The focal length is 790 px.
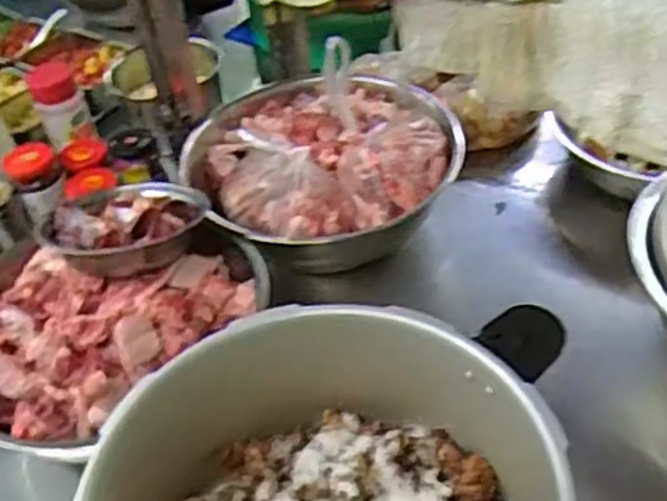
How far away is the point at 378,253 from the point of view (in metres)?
1.016

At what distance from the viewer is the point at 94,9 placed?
1.545 meters

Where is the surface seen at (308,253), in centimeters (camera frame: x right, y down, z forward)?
(-3.2, 0.4, 101.8)

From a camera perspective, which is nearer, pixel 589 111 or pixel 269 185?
pixel 589 111

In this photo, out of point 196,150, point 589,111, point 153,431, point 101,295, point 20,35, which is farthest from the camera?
point 20,35

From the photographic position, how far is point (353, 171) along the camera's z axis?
0.942 metres

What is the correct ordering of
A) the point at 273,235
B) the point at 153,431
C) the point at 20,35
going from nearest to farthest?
1. the point at 153,431
2. the point at 273,235
3. the point at 20,35

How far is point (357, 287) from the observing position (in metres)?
1.042

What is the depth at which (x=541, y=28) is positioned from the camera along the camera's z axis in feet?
2.173

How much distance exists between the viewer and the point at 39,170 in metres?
1.045

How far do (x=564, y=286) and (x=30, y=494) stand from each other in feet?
2.177

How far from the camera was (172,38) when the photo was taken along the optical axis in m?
0.988

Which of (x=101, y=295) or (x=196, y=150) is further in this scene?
(x=196, y=150)

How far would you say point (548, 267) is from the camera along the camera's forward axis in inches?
38.99

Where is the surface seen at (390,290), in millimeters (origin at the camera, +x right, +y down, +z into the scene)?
(75, 52, 1035)

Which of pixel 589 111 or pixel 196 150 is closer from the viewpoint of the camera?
pixel 589 111

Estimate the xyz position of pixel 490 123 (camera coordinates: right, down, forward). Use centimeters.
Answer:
(22.1, -17.9, 112.2)

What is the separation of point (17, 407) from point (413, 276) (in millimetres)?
502

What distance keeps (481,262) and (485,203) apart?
0.086 metres

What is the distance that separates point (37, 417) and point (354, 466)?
0.312 m

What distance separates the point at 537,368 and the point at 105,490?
34.0cm

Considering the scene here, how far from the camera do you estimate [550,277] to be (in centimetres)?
98.3

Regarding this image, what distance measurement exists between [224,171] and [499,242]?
1.220 feet
